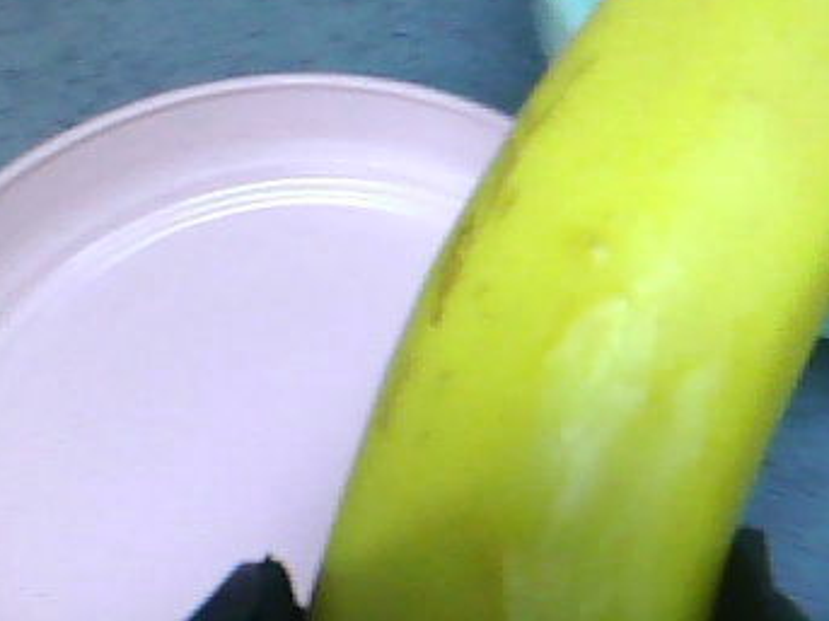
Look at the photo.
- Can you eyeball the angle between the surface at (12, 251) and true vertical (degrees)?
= 39
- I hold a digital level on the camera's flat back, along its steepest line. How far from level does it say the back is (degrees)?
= 27
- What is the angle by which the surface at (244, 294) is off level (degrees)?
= 5
